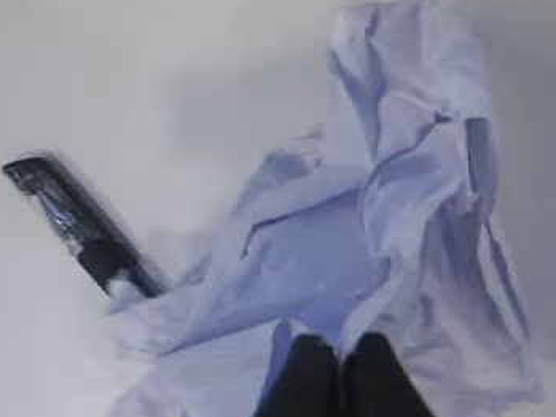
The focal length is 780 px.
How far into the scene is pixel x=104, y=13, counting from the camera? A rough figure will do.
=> Approximately 0.25 m
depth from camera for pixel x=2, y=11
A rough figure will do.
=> Approximately 0.26 m
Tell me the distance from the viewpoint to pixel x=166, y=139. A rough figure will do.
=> Approximately 0.24 m
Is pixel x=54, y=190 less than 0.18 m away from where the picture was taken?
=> No
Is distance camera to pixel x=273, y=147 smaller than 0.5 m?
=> Yes
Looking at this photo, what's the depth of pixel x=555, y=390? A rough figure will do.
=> Approximately 0.20 m
